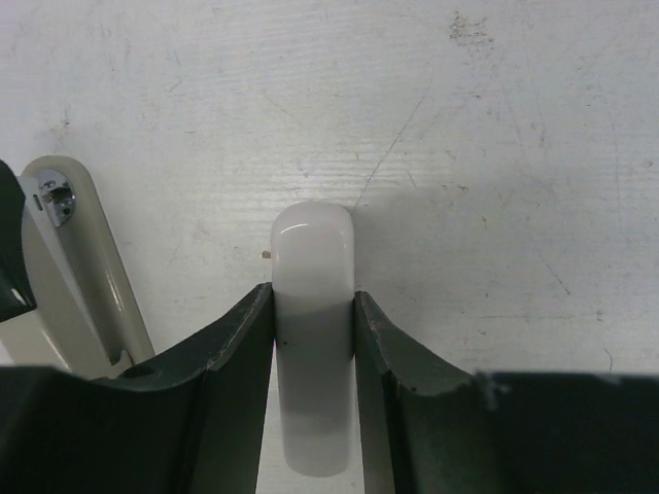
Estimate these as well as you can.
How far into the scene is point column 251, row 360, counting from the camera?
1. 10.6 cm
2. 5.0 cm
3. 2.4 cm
1
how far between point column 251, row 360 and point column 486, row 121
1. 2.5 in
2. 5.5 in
2
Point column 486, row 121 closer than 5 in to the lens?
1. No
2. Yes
1
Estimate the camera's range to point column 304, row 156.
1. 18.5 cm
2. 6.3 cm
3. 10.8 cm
1
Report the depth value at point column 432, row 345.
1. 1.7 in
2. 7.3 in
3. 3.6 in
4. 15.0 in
2
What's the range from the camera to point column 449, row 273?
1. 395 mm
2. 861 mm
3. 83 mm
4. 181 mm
4
